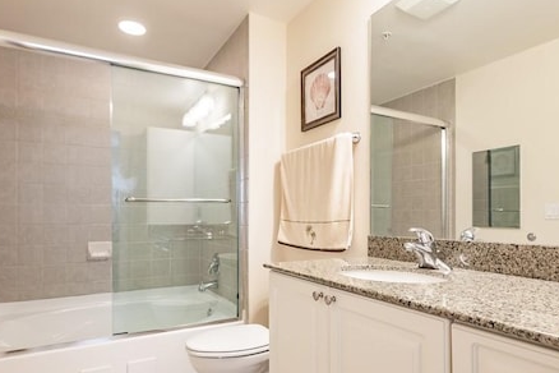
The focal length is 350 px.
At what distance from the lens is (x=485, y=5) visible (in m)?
1.31

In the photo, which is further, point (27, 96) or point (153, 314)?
point (27, 96)

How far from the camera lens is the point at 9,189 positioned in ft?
8.48

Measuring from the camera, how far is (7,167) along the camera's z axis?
8.51ft

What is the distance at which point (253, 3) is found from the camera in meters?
2.26

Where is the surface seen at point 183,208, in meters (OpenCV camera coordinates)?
(-0.68, 0.17, 2.48)

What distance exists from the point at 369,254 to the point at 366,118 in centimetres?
67

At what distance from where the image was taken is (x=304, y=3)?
224 cm

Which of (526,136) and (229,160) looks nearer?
(526,136)

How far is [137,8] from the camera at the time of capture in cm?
231

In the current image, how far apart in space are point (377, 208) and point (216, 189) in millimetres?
1263

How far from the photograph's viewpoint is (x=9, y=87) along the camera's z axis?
2.68m

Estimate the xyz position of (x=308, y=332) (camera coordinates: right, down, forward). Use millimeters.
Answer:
(96, 485, 1103)

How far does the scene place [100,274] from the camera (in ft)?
9.10

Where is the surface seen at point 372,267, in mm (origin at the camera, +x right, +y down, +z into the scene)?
(377, 333, 1372)

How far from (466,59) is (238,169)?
4.92 ft

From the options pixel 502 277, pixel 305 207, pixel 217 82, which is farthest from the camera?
pixel 217 82

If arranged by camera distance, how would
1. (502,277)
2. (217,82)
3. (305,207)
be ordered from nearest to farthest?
1. (502,277)
2. (305,207)
3. (217,82)

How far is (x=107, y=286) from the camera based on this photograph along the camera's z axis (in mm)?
2774

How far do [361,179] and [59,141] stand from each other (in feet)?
7.77

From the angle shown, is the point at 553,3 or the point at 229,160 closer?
the point at 553,3

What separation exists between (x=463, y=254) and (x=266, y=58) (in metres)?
1.79

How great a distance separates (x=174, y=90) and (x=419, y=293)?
2.08 m
